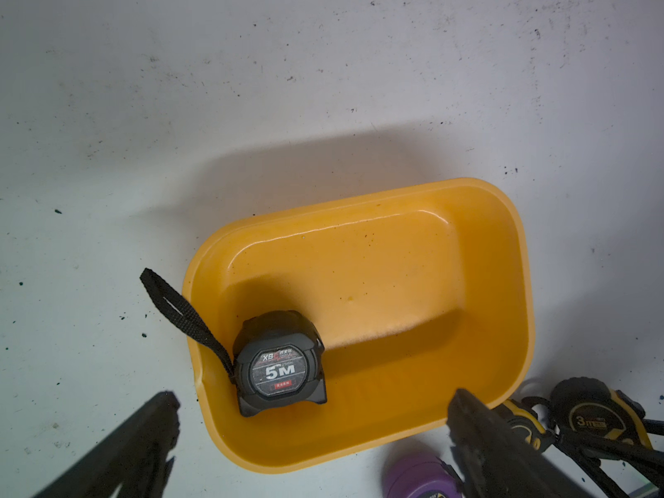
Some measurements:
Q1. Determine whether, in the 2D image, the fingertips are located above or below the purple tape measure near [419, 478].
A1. above

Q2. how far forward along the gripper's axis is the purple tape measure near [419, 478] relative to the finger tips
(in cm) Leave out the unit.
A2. 7.9

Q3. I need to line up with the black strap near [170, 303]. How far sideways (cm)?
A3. 8.7 left

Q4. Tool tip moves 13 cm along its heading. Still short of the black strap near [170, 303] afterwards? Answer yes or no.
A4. no

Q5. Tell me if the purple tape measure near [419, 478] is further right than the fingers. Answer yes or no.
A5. yes

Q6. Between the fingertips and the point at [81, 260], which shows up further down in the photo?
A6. the fingertips

